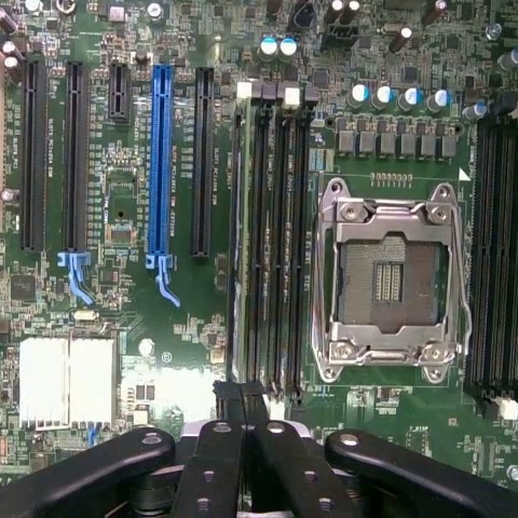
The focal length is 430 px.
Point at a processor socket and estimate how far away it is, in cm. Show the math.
Pixel: (387, 272)
Endpoints: (390, 364), (392, 199)
Span in pixels = √((392 − 390)² + (364 − 199)²) = 165 px
Actual span ≈ 8.3 cm
Depth = focal length × actual span / span in pixels = 430 × 8.3 / 165 = 21.6 cm
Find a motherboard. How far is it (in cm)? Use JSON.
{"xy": [294, 196], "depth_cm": 21.2}
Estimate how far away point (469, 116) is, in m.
0.213
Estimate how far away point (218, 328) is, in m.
0.215
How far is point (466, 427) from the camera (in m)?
0.223
